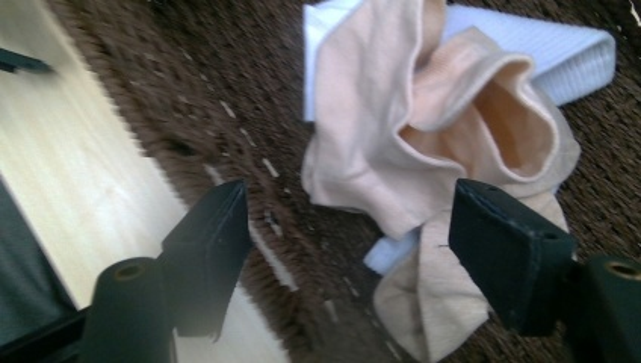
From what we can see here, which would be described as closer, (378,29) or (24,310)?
(378,29)

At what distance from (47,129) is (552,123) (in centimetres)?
33.1

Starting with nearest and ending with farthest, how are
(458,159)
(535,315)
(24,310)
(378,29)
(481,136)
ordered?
1. (535,315)
2. (481,136)
3. (458,159)
4. (378,29)
5. (24,310)

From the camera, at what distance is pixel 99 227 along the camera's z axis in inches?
9.78

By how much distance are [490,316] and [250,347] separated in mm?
163

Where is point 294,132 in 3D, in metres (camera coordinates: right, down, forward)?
(-0.017, -0.035, 0.229)

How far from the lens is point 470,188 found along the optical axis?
0.298ft

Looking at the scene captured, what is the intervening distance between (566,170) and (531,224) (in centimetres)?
14.4

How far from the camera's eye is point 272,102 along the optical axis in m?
0.232

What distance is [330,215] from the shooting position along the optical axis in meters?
0.224

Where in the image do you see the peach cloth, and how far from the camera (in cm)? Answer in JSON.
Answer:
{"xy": [392, 136], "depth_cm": 17.2}

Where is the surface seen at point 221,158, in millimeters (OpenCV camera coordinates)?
(-51, -13, 173)

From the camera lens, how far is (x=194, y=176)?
131 mm

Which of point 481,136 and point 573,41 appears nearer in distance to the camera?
point 481,136

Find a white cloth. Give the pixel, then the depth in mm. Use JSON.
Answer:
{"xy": [560, 52], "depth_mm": 184}

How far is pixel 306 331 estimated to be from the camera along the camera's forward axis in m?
0.125

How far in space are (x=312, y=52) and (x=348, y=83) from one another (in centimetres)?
3.5

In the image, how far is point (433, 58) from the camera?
0.591 feet

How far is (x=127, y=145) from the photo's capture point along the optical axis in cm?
24.9
